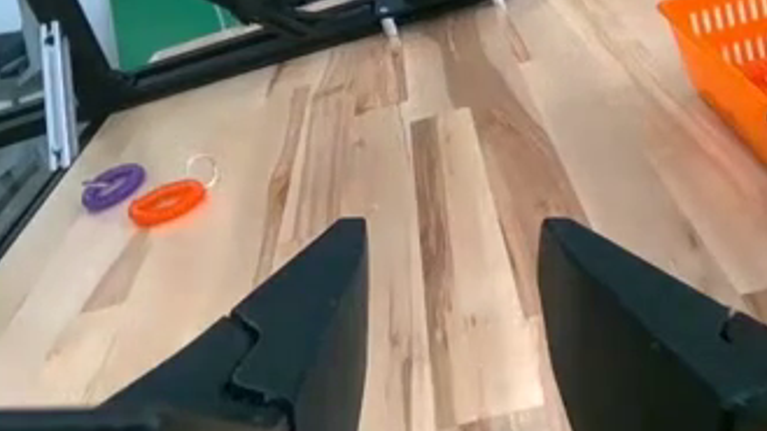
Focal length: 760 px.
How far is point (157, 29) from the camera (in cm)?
246.9
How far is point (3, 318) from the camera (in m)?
0.472
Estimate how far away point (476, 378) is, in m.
0.312
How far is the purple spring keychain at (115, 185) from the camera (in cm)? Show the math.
True size ≈ 5.3 cm
Opposite edges: (82, 202), (146, 170)
Apparent size = √((146 - 82)² + (202 - 170)²) = 72 px
Depth = focal length × true size / apparent size = 760 × 5.3 / 72 = 55.9 cm
